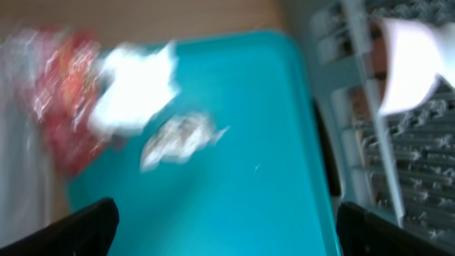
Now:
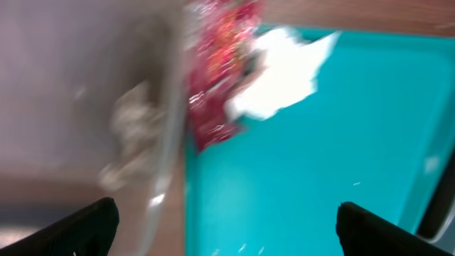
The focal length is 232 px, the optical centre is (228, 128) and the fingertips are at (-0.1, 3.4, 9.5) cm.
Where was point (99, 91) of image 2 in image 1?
out of view
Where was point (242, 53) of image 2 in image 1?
[94, 76]
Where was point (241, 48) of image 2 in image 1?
[90, 72]
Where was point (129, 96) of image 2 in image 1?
out of view
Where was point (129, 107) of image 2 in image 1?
out of view
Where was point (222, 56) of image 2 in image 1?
[74, 83]
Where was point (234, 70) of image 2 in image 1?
[90, 92]
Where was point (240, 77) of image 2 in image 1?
[99, 96]
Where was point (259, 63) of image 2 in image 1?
[113, 80]
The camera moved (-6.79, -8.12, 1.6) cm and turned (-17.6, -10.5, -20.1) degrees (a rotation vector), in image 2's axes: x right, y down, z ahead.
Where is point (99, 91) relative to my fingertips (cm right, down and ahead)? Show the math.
In image 1: out of view, so can't triangulate
Depth ~ 22.0 cm
Right of the camera ~ -12.4 cm
Down from the camera ~ -3.6 cm
From the fingertips = (right, down, depth) - fingertips = (-12.4, -3.6, 22.0) - (-0.1, 3.4, 9.5) = (-12.3, -7.0, 12.5) cm
Between the fingers? no
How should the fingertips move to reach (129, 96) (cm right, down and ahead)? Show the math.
In image 1: out of view, so can't triangulate
Depth ~ 19.9 cm
Right of the camera = (x - centre x) * depth / focal length = (129 - 228) * 19.9 / 232 = -8.5 cm
Down from the camera = (y - centre y) * depth / focal length = (96 - 128) * 19.9 / 232 = -2.7 cm
From the fingertips = (right, down, depth) - fingertips = (-8.5, -2.7, 19.9) - (-0.1, 3.4, 9.5) = (-8.4, -6.1, 10.4) cm
Between the fingers? no
